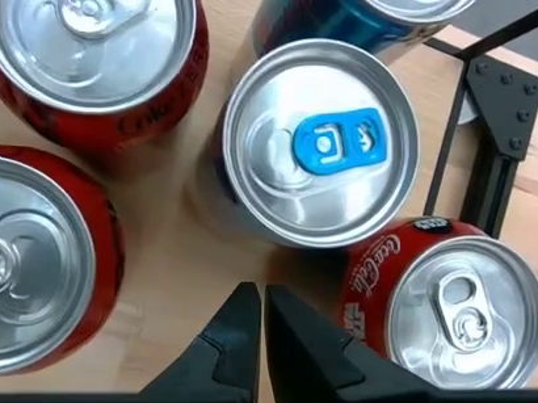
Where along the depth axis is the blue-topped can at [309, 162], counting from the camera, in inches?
4.2 in
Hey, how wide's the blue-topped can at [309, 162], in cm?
5.3 cm
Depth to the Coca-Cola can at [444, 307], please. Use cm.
12.3 cm
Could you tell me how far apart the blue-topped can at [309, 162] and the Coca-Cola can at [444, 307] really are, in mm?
60 mm
